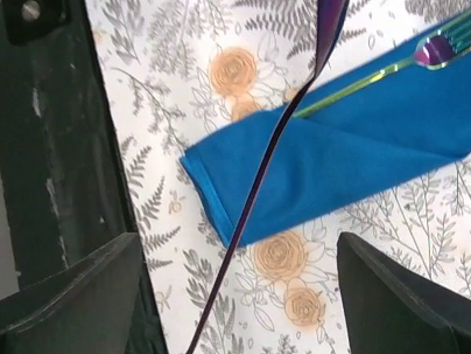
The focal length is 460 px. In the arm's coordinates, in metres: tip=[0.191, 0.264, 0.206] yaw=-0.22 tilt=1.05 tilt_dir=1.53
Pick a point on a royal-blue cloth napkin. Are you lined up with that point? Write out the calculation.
Royal-blue cloth napkin: at (416, 122)
Going straight down, the gripper lands at: (320, 250)
Offset right in the image: about 0.068 m
Offset up in the image: about 0.082 m
Image right, in the arm's axes = (cos(yaw), sin(yaw)) = (cos(-0.22), sin(-0.22)) = (0.976, -0.218)
Image up, in the arm's axes = (-sin(yaw), cos(yaw)) = (0.218, 0.976)
Move = offset right * image right + offset up * image up = 0.068 * (0.976, -0.218) + 0.082 * (0.218, 0.976) = (0.084, 0.065) m
New position = tip + move = (0.191, 0.264) + (0.084, 0.065) = (0.275, 0.329) m
Length of the move = sqrt(0.084^2 + 0.065^2) = 0.106 m
Lined up (within 0.02 m)? 0.106 >= 0.02, so no
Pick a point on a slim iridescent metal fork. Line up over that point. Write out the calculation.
Slim iridescent metal fork: at (465, 33)
Going straight down, the gripper lands at: (320, 250)
Offset right in the image: about 0.102 m
Offset up in the image: about 0.141 m
Image right, in the arm's axes = (cos(yaw), sin(yaw)) = (cos(-0.22), sin(-0.22)) = (0.976, -0.218)
Image up, in the arm's axes = (-sin(yaw), cos(yaw)) = (0.218, 0.976)
Move = offset right * image right + offset up * image up = 0.102 * (0.976, -0.218) + 0.141 * (0.218, 0.976) = (0.130, 0.115) m
New position = tip + move = (0.191, 0.264) + (0.130, 0.115) = (0.321, 0.379) m
Length of the move = sqrt(0.130^2 + 0.115^2) = 0.174 m
Lined up before moving (within 0.02 m)? 0.174 >= 0.02, so no
